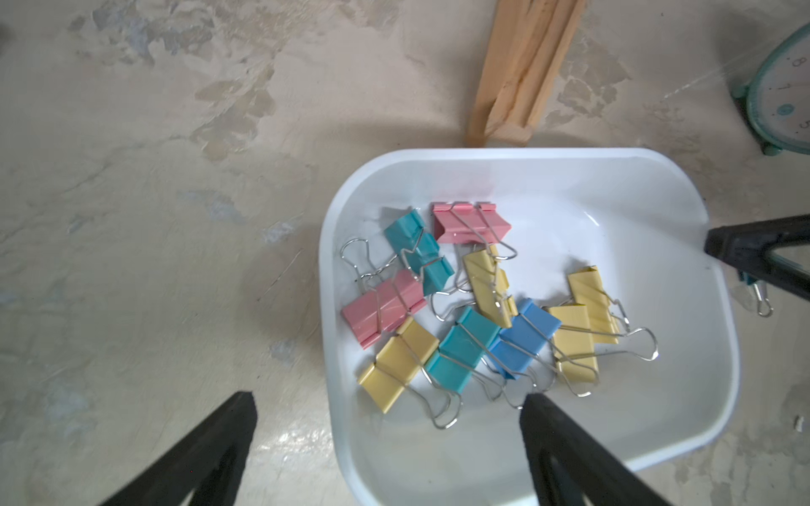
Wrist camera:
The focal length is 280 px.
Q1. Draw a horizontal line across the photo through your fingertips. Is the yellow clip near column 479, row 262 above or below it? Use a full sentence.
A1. The yellow clip near column 479, row 262 appears above the fingertips in the photo.

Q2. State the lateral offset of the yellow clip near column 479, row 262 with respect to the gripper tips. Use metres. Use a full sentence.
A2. Lining my fingers up with the yellow clip near column 479, row 262 takes a sideways move of 0.059 metres to the right.

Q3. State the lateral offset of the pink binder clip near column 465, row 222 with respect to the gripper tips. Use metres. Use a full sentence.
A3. Lining my fingers up with the pink binder clip near column 465, row 222 takes a sideways move of 0.050 metres to the right.

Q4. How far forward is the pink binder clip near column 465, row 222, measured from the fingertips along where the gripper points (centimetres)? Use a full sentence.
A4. Depth-wise, along the approach, the pink binder clip near column 465, row 222 lies in front of the fingers by 11.4 centimetres.

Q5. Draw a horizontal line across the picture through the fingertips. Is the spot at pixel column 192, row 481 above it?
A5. Nope.

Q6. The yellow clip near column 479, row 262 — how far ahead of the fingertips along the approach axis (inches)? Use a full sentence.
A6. Measured along the approach axis, the fingertips are short of the yellow clip near column 479, row 262 by 4.1 inches.

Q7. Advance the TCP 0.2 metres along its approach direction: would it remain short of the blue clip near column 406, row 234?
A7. nope

